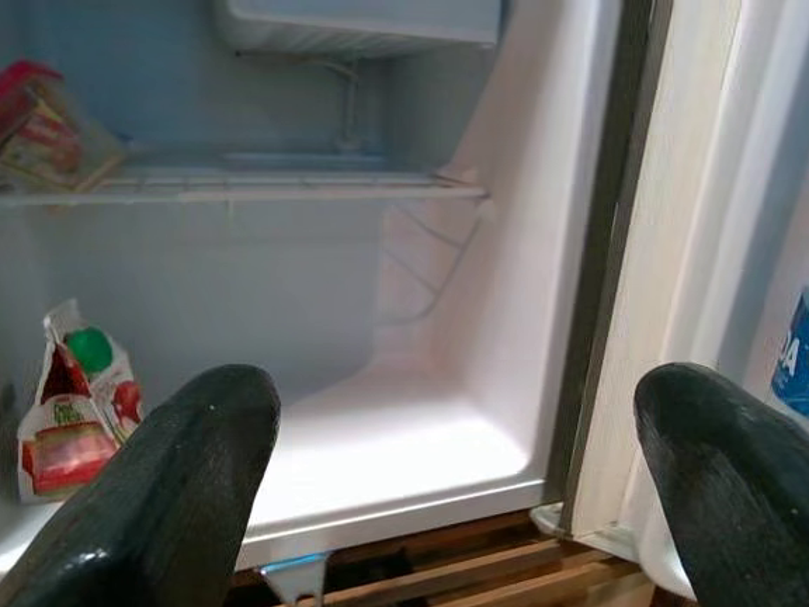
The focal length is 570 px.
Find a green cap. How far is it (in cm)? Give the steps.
Location: (90, 344)
Edge pixels: (80, 330), (104, 368)
Size in the image = √((104 - 80)² + (368 - 330)²) = 45 px
True size ≈ 2.7 cm
Distance from the camera = focal length × true size / size in the image = 570 × 2.7 / 45 = 34.2 cm
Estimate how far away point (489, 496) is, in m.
0.385
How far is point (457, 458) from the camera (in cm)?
41.3
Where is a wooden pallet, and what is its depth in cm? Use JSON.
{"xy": [481, 576], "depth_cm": 35.6}
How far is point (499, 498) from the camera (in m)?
0.387
